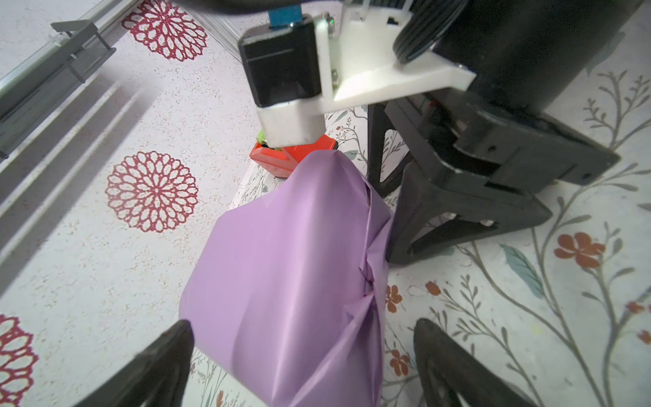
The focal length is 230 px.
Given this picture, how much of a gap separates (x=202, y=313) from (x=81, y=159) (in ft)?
1.49

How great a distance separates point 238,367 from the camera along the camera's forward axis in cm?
12.3

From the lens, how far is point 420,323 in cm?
9.1

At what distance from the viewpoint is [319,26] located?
0.08 meters

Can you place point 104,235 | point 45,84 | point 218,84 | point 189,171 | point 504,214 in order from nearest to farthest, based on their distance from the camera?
point 504,214, point 45,84, point 104,235, point 189,171, point 218,84

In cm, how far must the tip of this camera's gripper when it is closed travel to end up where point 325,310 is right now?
2.3

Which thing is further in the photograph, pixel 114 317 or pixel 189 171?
pixel 189 171

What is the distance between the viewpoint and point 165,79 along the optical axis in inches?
21.73

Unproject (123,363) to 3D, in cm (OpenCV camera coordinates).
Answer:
(-33.0, 27.0, 40.5)

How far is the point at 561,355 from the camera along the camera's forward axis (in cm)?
9.2

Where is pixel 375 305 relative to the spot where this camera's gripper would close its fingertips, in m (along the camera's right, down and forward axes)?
(0.036, 0.003, 0.030)

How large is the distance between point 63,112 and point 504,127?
651 millimetres

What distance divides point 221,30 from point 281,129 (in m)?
0.72

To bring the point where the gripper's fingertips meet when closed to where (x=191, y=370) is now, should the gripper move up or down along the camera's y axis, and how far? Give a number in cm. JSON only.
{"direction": "down", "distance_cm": 18.7}

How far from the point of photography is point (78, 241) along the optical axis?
0.40 metres

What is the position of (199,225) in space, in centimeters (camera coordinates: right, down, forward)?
(-25.6, 5.3, 53.0)

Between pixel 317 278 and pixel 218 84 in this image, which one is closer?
pixel 317 278

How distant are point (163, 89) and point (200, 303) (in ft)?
1.79

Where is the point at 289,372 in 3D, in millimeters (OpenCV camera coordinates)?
(-9, 71, 101)

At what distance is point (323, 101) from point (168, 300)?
0.52 meters

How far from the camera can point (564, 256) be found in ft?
0.34

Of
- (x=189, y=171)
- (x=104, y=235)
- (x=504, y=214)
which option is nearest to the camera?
(x=504, y=214)

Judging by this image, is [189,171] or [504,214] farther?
[189,171]

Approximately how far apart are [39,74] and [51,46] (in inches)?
2.27

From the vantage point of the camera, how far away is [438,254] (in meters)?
0.15

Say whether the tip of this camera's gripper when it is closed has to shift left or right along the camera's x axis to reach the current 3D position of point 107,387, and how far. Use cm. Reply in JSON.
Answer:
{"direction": "left", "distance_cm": 5.5}

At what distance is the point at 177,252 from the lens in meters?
0.49
